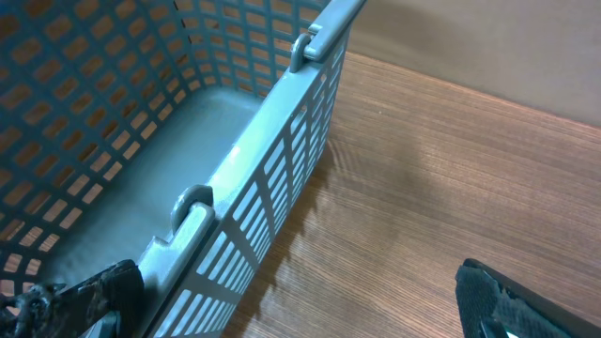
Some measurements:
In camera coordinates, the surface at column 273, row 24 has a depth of 0.34 metres.
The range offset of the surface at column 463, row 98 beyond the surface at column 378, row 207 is 0.08 metres.
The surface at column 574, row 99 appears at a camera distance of 0.44 metres.
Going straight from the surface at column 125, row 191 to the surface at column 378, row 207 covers 0.34 metres.
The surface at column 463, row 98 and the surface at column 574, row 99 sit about 0.14 metres from each other.
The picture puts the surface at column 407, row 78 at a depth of 0.52 metres.
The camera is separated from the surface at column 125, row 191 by 0.41 metres.
